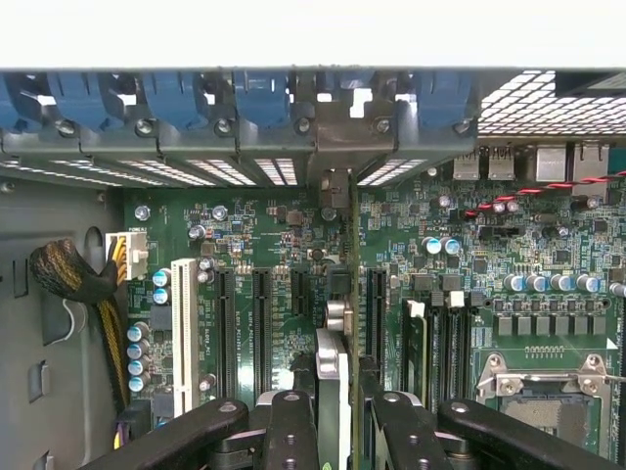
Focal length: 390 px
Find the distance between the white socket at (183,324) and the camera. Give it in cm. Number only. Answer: 19.9
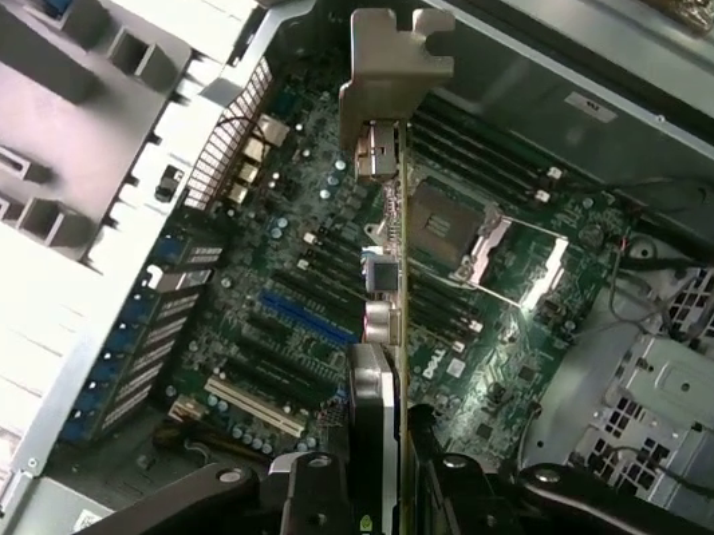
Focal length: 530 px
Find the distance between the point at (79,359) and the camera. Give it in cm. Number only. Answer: 27.8
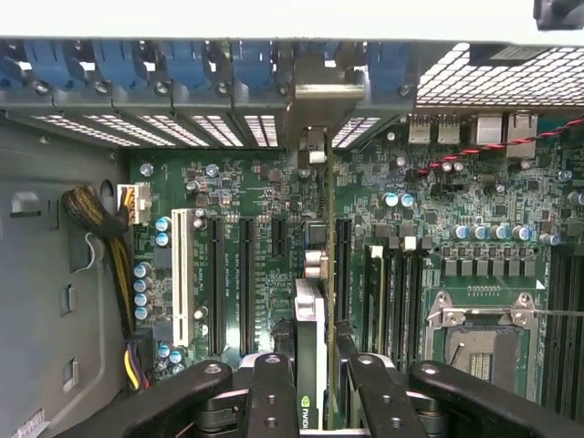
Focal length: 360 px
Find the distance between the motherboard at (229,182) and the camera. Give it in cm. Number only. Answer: 23.0
